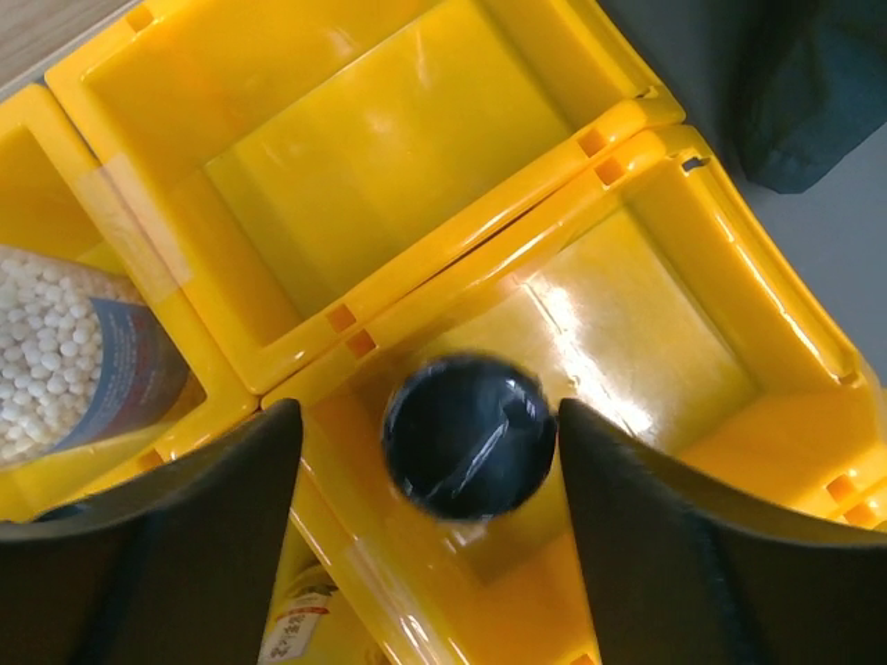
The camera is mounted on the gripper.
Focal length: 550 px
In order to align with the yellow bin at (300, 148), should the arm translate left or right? Left.
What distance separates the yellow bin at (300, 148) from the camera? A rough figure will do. 24 cm.
